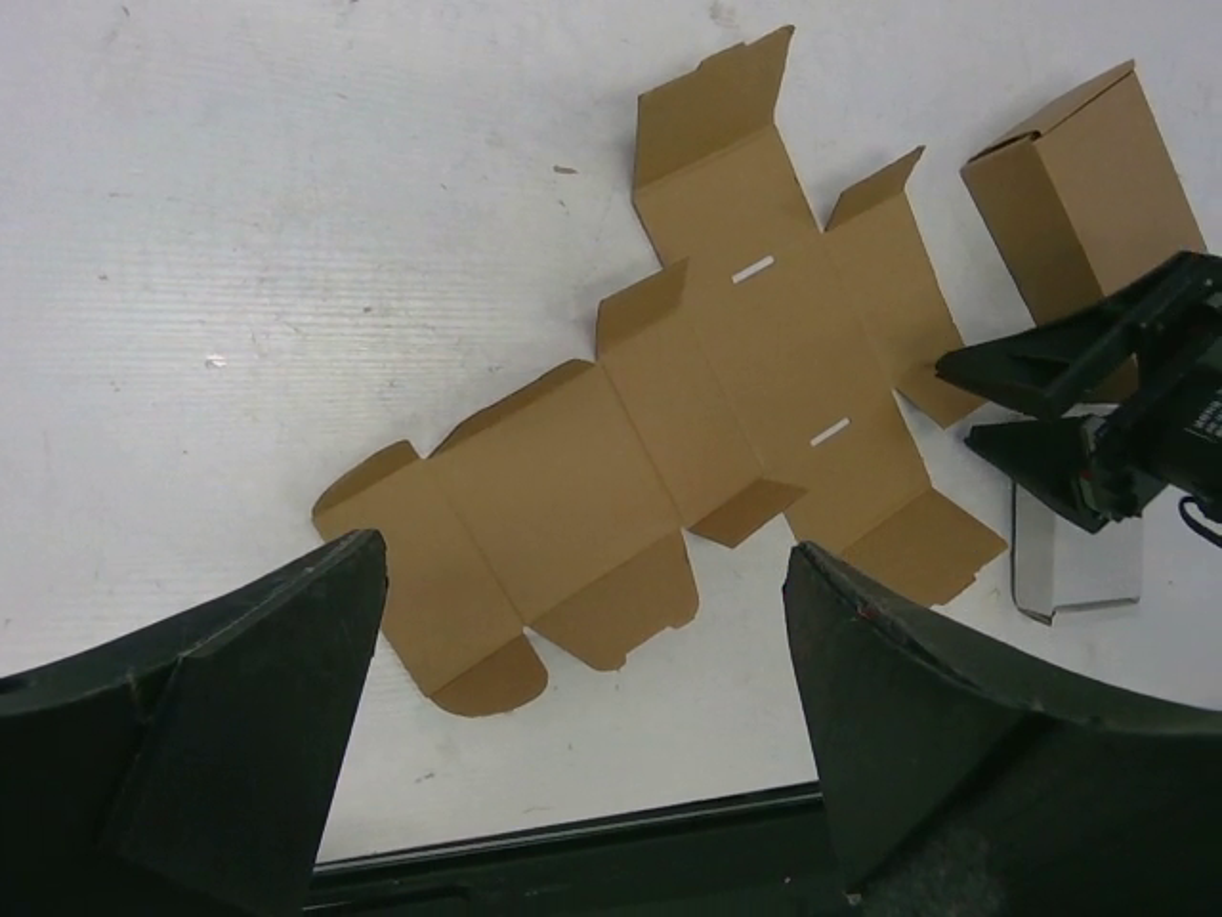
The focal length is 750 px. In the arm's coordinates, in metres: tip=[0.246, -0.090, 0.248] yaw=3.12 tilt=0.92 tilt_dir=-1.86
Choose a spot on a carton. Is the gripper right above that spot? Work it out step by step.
Carton: at (736, 405)
Spot straight below the gripper: (445, 496)
Error right in the image: about 0.159 m
Error up in the image: about 0.049 m
Image right, in the arm's axes = (cos(yaw), sin(yaw)) = (cos(3.12), sin(3.12)) = (-1.000, 0.022)
Image up, in the arm's axes = (-sin(yaw), cos(yaw)) = (-0.022, -1.000)
Move = error right * image right + error up * image up = 0.159 * (-1.000, 0.022) + 0.049 * (-0.022, -1.000) = (-0.160, -0.046) m
Goal = tip + move = (0.246, -0.090) + (-0.160, -0.046) = (0.086, -0.136) m
Length of the move = sqrt((-0.160)^2 + (-0.046)^2) = 0.166 m
Lined up (within 0.02 m)? 0.166 >= 0.02, so no
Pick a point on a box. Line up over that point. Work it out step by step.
Box: at (1075, 190)
Spot straight below the gripper: (445, 496)
Error right in the image: about 0.347 m
Error up in the image: about 0.178 m
Image right, in the arm's axes = (cos(yaw), sin(yaw)) = (cos(3.12), sin(3.12)) = (-1.000, 0.022)
Image up, in the arm's axes = (-sin(yaw), cos(yaw)) = (-0.022, -1.000)
Move = error right * image right + error up * image up = 0.347 * (-1.000, 0.022) + 0.178 * (-0.022, -1.000) = (-0.351, -0.170) m
Goal = tip + move = (0.246, -0.090) + (-0.351, -0.170) = (-0.105, -0.260) m
Length of the move = sqrt((-0.351)^2 + (-0.170)^2) = 0.390 m
Lined up before moving (within 0.02 m)? 0.390 >= 0.02, so no
